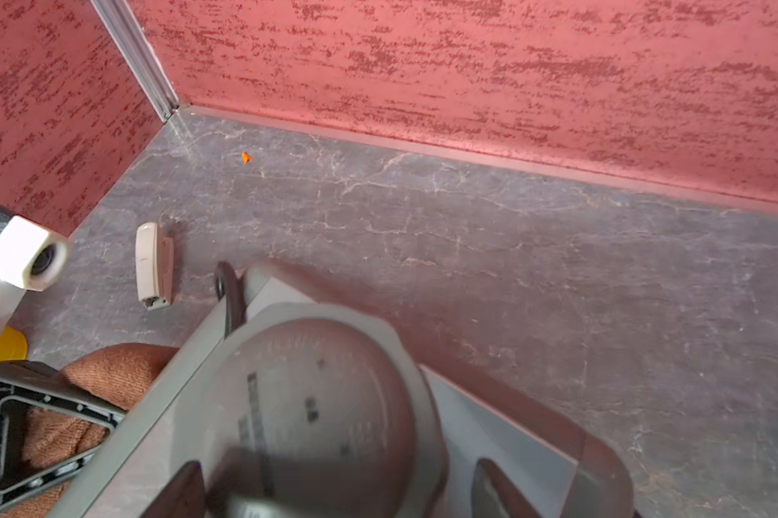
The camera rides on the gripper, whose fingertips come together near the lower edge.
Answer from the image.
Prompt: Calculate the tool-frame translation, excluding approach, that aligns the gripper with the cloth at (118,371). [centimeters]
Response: 11.2 cm to the left / 6.1 cm down

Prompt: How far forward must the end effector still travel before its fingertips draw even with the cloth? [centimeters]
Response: 10.5 cm

